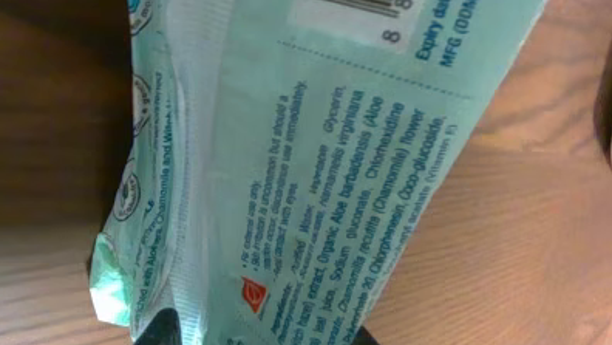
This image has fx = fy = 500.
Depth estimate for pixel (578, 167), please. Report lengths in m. about 0.356 metres
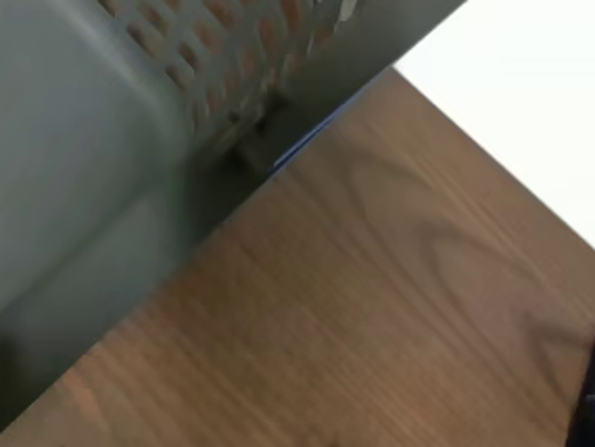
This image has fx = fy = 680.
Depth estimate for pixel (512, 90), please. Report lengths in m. about 0.518 metres
